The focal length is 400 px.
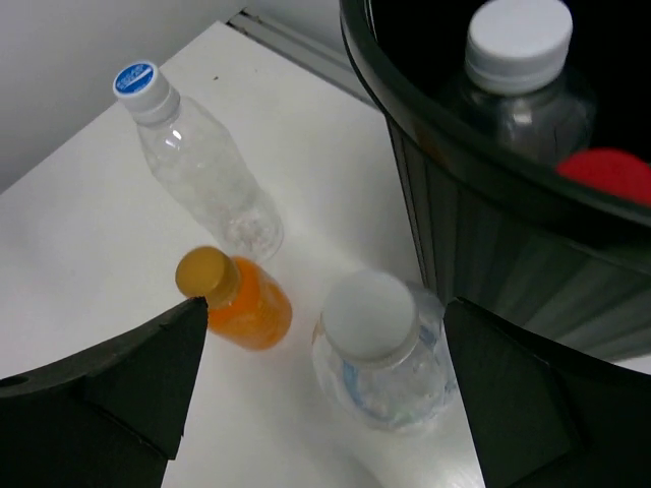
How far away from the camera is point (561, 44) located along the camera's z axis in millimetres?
154

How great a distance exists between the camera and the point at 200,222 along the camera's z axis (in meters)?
0.34

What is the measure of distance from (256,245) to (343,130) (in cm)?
17.4

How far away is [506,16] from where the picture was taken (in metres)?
0.16

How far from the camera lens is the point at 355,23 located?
0.405 feet

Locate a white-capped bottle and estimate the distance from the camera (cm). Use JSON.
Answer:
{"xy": [374, 341], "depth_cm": 12.6}

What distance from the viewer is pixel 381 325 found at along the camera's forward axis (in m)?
0.13

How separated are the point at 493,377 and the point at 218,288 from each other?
0.675ft

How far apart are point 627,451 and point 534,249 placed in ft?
0.21

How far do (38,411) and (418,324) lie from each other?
0.10m

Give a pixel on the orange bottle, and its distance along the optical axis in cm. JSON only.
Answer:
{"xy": [250, 305], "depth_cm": 30.0}

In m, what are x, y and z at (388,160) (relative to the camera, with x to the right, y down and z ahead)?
(0.059, -0.095, 0.427)

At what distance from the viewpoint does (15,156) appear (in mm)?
611

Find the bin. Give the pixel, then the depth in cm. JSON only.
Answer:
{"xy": [509, 275], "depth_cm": 14.1}

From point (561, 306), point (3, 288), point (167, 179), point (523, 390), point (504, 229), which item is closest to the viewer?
point (523, 390)

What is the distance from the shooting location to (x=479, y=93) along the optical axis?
0.17 meters

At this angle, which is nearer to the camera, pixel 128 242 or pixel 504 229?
pixel 504 229

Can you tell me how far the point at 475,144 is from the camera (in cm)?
9.2

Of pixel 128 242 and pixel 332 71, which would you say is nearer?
pixel 128 242

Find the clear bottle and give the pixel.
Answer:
[209, 178]

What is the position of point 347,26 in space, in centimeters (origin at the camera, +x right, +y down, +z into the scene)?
(0.5, -7.0, 12.5)
